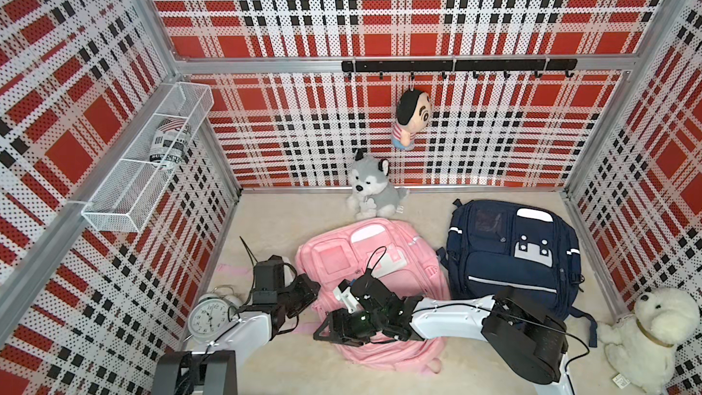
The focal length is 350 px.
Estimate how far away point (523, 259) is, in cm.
101.1
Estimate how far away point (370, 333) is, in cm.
76.3
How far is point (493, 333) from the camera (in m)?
0.504
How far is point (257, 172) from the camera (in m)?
1.237
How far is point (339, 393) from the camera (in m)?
0.820
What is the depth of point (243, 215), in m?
1.180
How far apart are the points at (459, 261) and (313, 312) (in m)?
0.421
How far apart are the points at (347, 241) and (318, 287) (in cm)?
16.6
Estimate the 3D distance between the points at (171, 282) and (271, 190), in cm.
47.8
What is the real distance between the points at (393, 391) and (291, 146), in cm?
79.6
